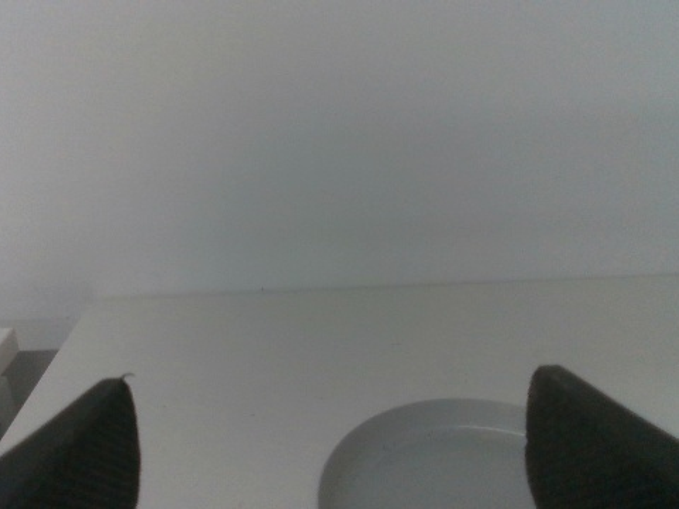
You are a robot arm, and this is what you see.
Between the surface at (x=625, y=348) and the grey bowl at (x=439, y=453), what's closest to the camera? Going with the grey bowl at (x=439, y=453).
